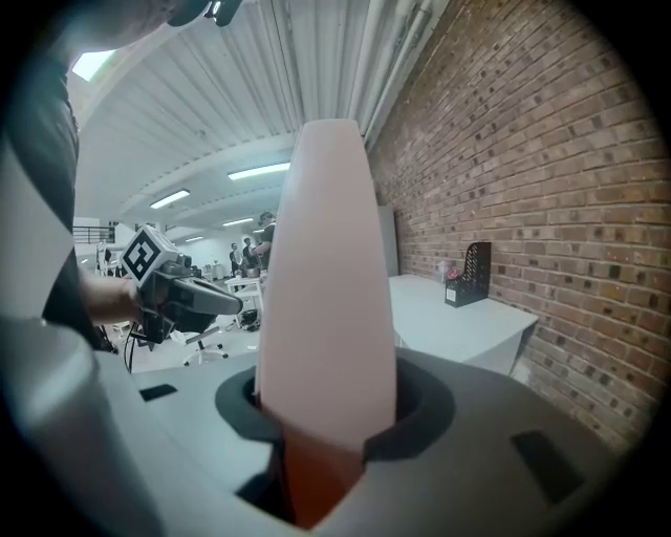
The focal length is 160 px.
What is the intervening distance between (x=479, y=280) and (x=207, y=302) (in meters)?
1.07

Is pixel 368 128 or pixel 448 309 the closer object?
pixel 448 309

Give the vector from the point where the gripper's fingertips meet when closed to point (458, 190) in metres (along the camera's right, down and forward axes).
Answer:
(0.782, -0.530, 0.676)

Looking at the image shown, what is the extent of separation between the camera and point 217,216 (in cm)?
408.7

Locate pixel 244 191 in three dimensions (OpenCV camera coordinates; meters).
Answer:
(-2.328, -1.955, 3.562)

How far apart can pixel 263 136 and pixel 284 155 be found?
1.753 ft

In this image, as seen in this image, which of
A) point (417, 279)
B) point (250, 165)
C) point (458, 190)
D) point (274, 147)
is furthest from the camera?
point (250, 165)

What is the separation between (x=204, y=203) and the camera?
3.49 metres

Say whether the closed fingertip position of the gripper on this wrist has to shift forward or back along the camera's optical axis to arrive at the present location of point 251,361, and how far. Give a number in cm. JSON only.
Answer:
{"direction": "back", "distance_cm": 3.5}

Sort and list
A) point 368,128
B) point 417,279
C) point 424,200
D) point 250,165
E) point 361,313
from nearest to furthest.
point 361,313 < point 424,200 < point 417,279 < point 368,128 < point 250,165

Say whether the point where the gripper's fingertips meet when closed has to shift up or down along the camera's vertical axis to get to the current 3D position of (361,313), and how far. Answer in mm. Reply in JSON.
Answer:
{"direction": "up", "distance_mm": 34}

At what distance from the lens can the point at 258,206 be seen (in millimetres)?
4209

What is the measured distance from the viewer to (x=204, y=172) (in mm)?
2160

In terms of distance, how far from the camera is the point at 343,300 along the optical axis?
0.212 feet

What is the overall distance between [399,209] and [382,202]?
536 mm

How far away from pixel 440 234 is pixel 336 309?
1.28 meters

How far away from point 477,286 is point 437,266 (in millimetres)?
490

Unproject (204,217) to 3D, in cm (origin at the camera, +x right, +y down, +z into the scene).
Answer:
(-399.8, -151.5, 396.8)

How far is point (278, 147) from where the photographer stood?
6.937ft

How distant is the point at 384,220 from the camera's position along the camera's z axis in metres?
1.66

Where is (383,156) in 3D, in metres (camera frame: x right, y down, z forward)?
(0.625, -1.413, 1.749)

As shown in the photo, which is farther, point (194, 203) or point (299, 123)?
point (194, 203)

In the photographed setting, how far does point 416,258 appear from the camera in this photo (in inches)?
56.67

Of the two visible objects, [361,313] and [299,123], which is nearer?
[361,313]

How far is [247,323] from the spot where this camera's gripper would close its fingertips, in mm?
2697

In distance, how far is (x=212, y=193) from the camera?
10.081 ft

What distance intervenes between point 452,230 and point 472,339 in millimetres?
768
